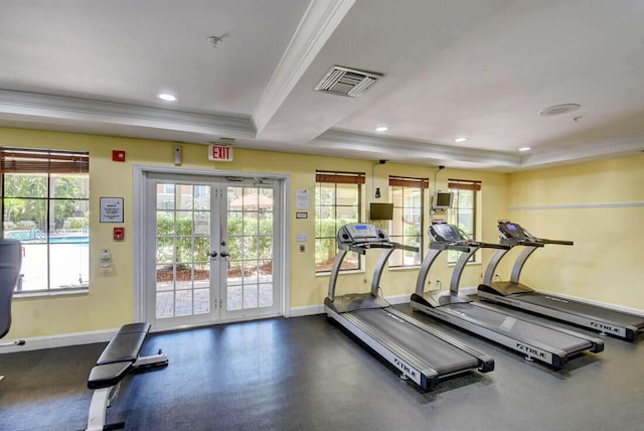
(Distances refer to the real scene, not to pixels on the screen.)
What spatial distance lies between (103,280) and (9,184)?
4.78ft

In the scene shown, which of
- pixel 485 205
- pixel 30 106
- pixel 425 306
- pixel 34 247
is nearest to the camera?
pixel 30 106

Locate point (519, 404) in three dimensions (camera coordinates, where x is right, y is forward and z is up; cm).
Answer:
(166, 260, -158)

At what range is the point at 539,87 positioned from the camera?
9.04ft

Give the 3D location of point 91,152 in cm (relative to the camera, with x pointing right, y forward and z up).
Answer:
(-276, 371, 75)

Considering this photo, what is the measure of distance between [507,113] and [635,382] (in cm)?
290

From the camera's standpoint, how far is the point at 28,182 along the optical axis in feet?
11.7

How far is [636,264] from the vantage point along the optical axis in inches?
187

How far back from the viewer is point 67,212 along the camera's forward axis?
3.72 meters

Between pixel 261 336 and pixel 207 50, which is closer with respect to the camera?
pixel 207 50

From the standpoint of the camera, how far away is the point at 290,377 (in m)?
2.99

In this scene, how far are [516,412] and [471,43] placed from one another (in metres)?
2.82

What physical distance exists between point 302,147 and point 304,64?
2.28 m

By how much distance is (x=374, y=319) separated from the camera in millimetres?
4133

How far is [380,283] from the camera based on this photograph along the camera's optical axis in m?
5.39

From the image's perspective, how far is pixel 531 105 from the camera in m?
3.20

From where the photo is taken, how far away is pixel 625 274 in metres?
4.88

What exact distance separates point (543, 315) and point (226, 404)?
4701mm

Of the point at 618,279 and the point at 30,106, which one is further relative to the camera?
the point at 618,279

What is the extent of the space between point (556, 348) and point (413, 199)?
3.16 m

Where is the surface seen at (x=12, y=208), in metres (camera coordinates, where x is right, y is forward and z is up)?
(-3.52, 3.52, 0.07)

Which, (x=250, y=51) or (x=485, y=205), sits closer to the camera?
(x=250, y=51)

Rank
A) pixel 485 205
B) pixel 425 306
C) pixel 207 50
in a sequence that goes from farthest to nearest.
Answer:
pixel 485 205
pixel 425 306
pixel 207 50
